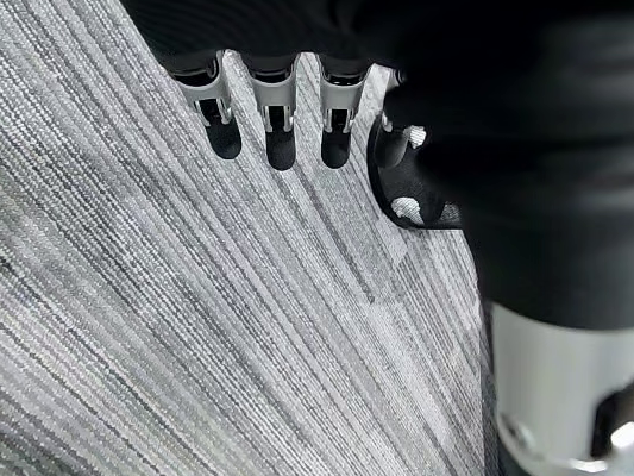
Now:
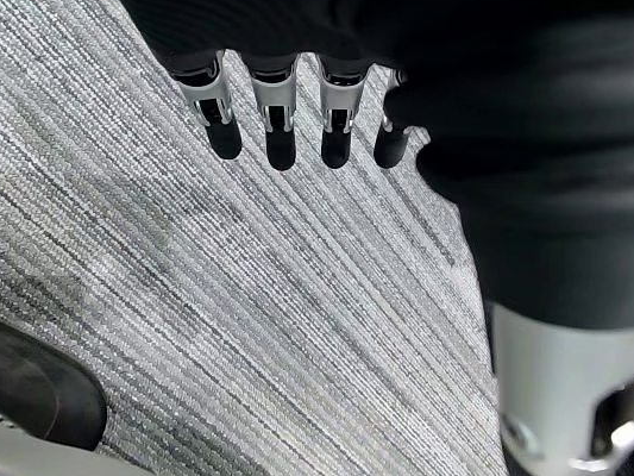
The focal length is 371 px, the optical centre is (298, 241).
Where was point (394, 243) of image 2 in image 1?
[316, 277]
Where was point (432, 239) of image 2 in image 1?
[355, 276]
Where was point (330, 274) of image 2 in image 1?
[242, 305]
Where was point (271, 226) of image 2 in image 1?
[185, 252]
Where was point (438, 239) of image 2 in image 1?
[361, 277]
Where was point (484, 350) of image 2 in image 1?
[391, 386]
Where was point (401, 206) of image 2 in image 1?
[329, 241]
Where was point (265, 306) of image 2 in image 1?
[164, 335]
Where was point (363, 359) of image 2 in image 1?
[264, 393]
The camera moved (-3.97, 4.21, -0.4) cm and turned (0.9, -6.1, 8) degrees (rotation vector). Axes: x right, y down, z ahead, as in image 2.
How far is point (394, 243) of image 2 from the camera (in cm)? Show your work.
In image 1: (316, 277)
Lens distortion: small
Corrected for the turn = (316, 277) rotated by (-0.9, 6.1, -8) degrees = (361, 278)
Disparity in y = 278 − 243 = 35 px
Pixels from centre = 278 − 241 = 37 px
Depth = (focal length × move down − pixels from centre × move ahead) ÷ disparity = (371 × 4.21 − 37 × (-0.4)) ÷ 35 = (1561.91 − (-14.8)) ÷ 35 = 1576.71 ÷ 35 = 45.0 cm
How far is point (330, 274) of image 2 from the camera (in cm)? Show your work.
In image 1: (242, 305)
Lens distortion: small
Corrected for the turn = (242, 305) rotated by (-0.9, 6.1, -8) degrees = (291, 315)
Disparity in y = 315 − 274 = 41 px
Pixels from centre = 315 − 241 = 74 px
Depth = (focal length × move down − pixels from centre × move ahead) ÷ disparity = (371 × 4.21 − 74 × (-0.4)) ÷ 41 = (1561.91 − (-29.6)) ÷ 41 = 1591.51 ÷ 41 = 38.8 cm
